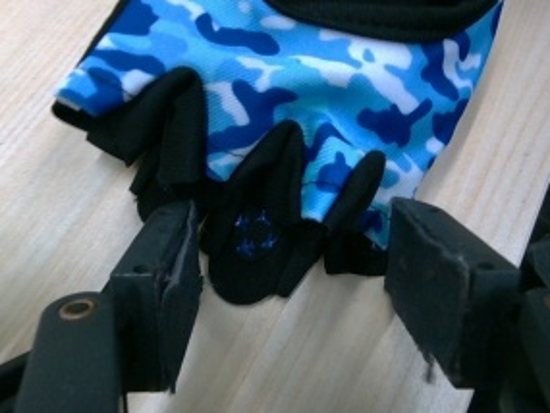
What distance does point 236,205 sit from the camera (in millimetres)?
90

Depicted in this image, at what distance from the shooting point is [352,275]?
0.111 metres

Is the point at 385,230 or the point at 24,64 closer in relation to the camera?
the point at 385,230

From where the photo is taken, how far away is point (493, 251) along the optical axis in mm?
69

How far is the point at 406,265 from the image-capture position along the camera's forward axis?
0.084 meters

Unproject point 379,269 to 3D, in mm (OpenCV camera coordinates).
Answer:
(26, 16, 107)

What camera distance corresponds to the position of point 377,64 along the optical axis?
0.094 meters

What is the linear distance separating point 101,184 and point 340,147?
0.231ft

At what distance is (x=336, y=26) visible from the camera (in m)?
0.092

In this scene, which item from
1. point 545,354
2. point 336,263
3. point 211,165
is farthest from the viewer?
point 336,263

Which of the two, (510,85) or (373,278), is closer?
(373,278)

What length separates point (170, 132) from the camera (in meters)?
0.081

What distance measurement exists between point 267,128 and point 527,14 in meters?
0.116

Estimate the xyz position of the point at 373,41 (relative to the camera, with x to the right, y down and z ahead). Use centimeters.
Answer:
(2.2, -3.7, 9.5)

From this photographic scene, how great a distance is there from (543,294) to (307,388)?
59mm

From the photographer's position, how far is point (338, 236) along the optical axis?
93 mm

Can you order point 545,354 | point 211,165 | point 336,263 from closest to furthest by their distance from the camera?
point 545,354 → point 211,165 → point 336,263

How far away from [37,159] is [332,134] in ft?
0.287

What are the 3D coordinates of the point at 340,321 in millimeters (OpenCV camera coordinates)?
(17, 29, 107)

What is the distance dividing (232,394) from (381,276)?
4.7cm

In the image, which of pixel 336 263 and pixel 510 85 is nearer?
pixel 336 263

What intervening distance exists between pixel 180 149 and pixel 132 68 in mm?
20

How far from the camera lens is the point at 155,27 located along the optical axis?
0.087m
